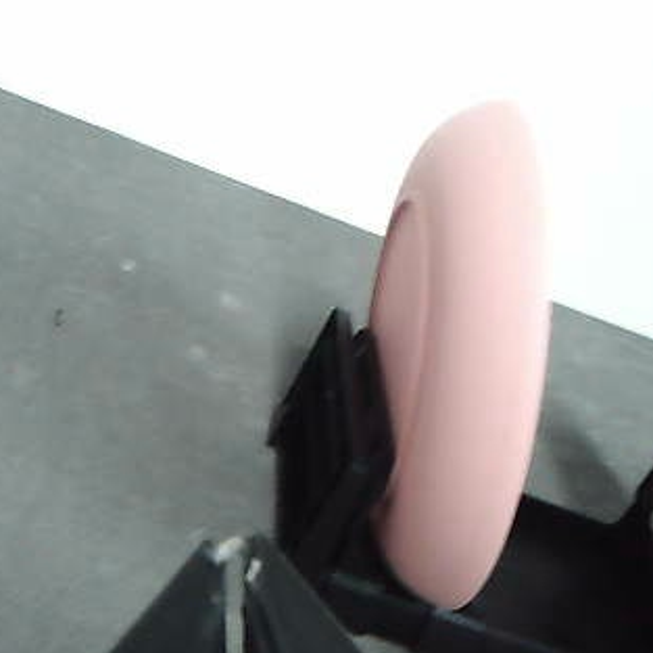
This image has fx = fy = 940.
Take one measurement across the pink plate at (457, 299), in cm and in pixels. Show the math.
True size ≈ 17.6 cm
Edge pixels: (460, 115), (460, 606)
Size in pixels = 606 - 115 = 491 px
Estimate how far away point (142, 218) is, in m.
0.622
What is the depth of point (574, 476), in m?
0.567
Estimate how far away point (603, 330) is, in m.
0.793
